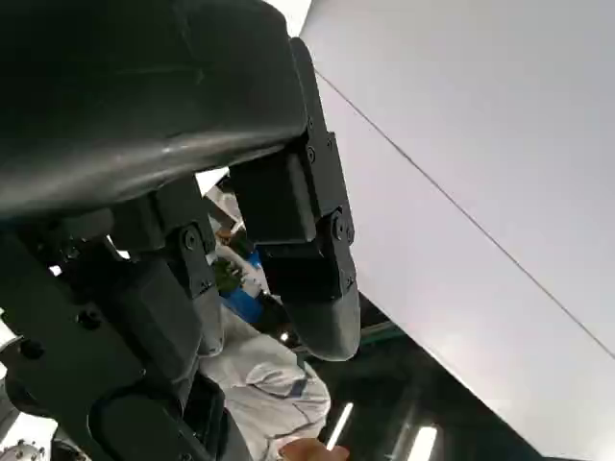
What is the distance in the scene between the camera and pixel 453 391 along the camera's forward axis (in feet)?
7.753

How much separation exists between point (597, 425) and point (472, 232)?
24.23 inches

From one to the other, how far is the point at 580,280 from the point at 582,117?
0.294 m

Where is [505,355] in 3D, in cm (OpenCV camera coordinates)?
(43.8, 28.2, 85.2)

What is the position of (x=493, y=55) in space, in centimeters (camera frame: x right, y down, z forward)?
(22.3, -21.9, 46.3)

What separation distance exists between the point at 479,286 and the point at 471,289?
2.4 cm

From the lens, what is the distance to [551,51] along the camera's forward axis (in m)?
0.431

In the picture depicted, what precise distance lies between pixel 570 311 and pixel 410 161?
1.304ft

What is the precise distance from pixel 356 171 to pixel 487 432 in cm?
220.5

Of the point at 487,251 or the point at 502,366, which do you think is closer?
the point at 487,251

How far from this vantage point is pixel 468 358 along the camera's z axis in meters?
0.935

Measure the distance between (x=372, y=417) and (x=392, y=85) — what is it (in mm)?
2965

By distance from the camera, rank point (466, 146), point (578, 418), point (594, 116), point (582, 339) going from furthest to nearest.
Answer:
point (578, 418) → point (582, 339) → point (466, 146) → point (594, 116)

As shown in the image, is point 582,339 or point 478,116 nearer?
point 478,116

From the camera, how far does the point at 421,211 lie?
686mm

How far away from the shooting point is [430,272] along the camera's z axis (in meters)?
0.784

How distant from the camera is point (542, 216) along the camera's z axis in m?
0.575

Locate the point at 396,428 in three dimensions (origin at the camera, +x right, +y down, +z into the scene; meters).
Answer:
(0.624, 1.474, 2.802)

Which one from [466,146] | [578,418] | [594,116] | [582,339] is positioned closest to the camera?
[594,116]

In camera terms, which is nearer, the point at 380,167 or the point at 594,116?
the point at 594,116

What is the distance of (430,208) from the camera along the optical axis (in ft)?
2.205

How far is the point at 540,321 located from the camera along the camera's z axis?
2.375 ft

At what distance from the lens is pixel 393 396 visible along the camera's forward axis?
2788 millimetres
